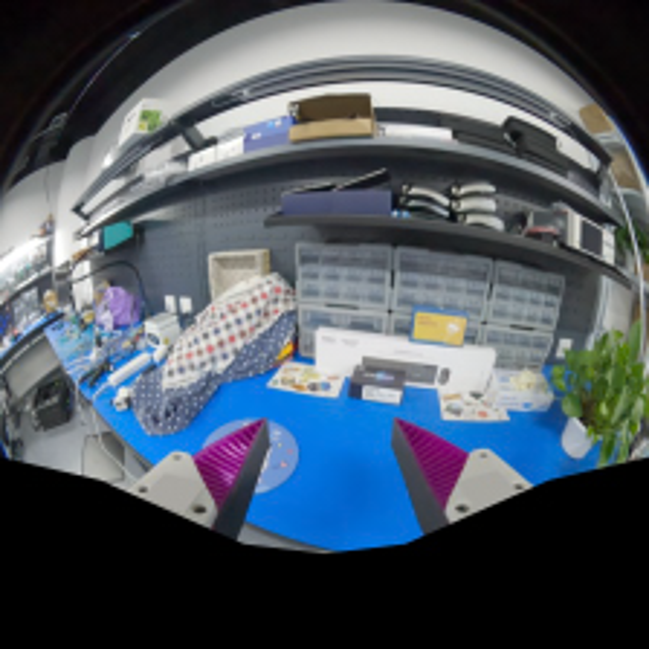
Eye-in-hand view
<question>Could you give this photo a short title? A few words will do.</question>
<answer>Robot gripper at a cluttered workbench</answer>
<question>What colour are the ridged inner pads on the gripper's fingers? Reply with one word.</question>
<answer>Purple</answer>
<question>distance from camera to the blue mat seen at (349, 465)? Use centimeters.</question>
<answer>45.2</answer>
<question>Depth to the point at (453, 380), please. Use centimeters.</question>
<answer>64.8</answer>
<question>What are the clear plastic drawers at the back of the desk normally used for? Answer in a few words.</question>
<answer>Storing and sorting small parts</answer>
